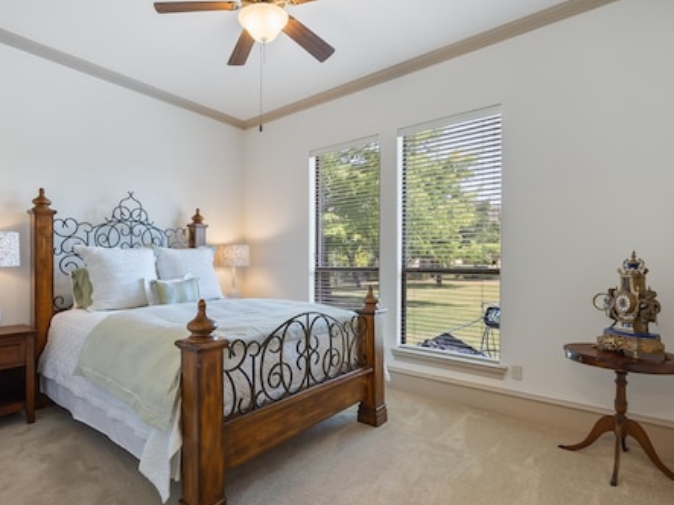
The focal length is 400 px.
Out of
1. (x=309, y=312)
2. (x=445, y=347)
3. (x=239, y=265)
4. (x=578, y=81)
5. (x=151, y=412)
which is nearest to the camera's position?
(x=151, y=412)

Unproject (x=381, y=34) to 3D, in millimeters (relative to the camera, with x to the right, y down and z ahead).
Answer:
(310, -1638, 3095)

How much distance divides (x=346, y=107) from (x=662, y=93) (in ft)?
7.76

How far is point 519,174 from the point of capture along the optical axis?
3.03m

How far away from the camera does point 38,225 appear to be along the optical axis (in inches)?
110

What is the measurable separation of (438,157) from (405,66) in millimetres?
852

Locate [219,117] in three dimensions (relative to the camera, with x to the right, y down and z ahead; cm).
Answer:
(-136, -153, 448)

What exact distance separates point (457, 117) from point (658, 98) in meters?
1.21

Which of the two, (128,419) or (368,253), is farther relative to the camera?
(368,253)

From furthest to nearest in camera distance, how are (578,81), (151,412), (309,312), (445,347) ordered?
(445,347) > (578,81) > (309,312) > (151,412)

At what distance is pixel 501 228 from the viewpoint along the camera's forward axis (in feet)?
10.2

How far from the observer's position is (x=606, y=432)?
2572mm

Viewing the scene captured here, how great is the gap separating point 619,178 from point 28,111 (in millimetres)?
4254

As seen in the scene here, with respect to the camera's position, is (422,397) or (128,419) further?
(422,397)

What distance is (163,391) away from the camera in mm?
1654

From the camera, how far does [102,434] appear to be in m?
2.40

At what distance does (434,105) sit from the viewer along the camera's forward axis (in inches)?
136

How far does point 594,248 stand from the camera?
2.75 m

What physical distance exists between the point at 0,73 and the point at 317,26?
2.40 metres

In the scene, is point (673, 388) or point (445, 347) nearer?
point (673, 388)

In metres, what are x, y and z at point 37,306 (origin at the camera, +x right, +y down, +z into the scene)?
(-2.25, 0.40, 2.75)

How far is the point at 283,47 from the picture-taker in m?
3.19

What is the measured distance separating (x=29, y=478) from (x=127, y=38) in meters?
3.00
